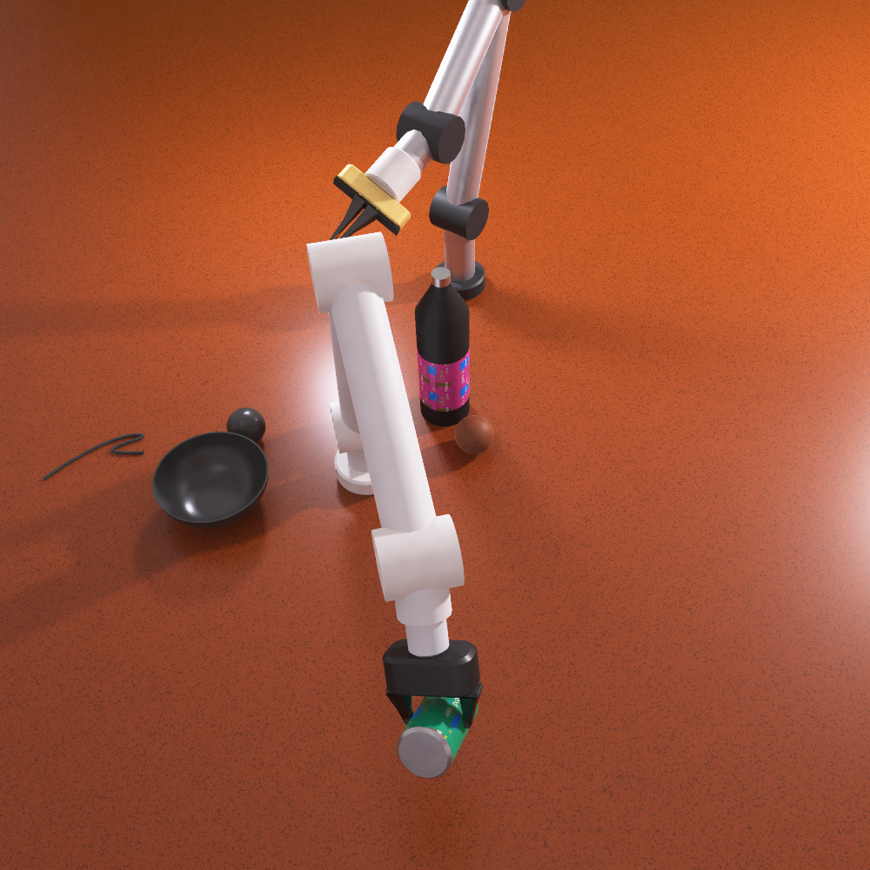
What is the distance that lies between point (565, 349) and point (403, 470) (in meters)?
0.805

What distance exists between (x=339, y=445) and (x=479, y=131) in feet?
2.043

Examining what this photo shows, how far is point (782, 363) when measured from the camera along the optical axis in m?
1.754

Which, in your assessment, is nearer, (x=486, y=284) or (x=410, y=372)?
(x=410, y=372)

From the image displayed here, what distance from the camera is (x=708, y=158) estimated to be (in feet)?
7.170

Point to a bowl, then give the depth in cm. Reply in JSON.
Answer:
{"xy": [210, 479], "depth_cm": 160.8}

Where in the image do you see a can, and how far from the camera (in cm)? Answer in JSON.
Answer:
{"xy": [432, 737], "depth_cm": 106.3}

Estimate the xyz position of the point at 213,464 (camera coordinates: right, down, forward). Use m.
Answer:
(-0.377, 0.050, 1.617)

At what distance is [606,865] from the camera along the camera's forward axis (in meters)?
1.193

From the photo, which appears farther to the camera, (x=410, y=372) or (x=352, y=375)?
(x=410, y=372)

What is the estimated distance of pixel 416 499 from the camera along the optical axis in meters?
1.064

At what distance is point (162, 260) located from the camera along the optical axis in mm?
2002

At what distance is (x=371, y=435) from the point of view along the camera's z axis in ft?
3.544

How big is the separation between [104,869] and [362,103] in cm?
183.7

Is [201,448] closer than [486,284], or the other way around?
[201,448]

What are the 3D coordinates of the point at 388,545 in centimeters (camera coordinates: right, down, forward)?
(-5.1, 12.2, 104.3)

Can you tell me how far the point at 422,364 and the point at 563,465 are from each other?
29.5 cm

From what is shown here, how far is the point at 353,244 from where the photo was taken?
1113 mm

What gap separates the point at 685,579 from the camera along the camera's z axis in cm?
145.9
